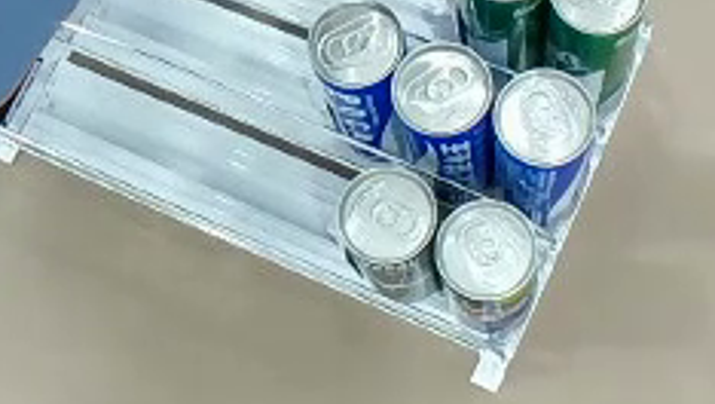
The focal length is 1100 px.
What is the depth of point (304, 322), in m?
0.68
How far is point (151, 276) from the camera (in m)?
0.70
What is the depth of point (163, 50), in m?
0.74
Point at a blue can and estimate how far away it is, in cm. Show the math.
Location: (441, 96)
Edge pixels: (398, 117), (490, 117)
Size in pixels = 490 - 398 = 92 px
True size ≈ 4.6 cm
Distance = focal length * true size / size in pixels = 1100 * 4.6 / 92 = 55.0 cm
